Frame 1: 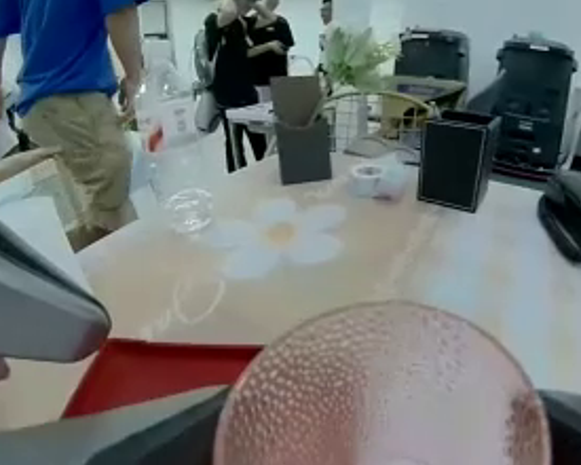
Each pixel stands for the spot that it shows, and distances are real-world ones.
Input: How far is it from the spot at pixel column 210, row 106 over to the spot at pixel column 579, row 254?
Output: Roughly 2.4 m
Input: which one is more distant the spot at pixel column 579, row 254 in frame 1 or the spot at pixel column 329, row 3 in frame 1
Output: The spot at pixel column 329, row 3 in frame 1
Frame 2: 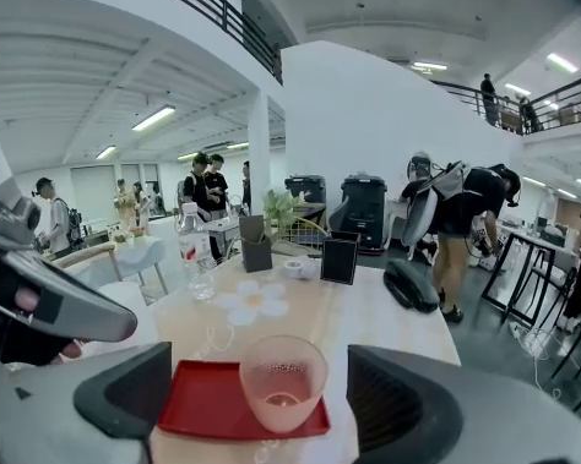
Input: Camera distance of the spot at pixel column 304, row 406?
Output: Roughly 0.1 m
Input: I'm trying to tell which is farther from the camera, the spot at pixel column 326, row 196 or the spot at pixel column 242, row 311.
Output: The spot at pixel column 326, row 196
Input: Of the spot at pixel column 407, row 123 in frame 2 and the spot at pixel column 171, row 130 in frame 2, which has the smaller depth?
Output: The spot at pixel column 407, row 123 in frame 2
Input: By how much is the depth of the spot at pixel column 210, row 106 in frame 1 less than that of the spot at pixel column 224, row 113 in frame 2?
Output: 0.8 m
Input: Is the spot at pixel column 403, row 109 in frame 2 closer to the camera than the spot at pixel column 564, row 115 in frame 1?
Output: No
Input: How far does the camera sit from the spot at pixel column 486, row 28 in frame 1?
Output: Roughly 2.1 m
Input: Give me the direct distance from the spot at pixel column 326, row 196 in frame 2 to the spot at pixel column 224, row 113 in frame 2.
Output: Roughly 2.5 m
